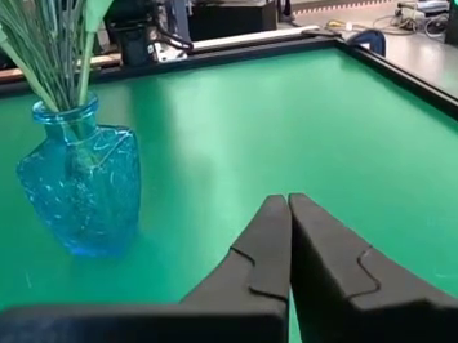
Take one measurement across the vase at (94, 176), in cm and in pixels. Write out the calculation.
Actual size: about 8.6 cm
Edges: (18, 176), (139, 176)
Apparent size = 139 - 18 = 121 px
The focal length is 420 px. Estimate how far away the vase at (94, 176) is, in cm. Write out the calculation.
Distance = focal length * actual size / apparent size = 420 * 8.6 / 121 = 29.9 cm
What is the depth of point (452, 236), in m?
0.32
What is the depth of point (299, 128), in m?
0.50
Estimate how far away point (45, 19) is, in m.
0.26
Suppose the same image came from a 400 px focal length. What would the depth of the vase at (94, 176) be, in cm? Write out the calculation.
Distance = focal length * actual size / apparent size = 400 * 8.6 / 121 = 28.4 cm
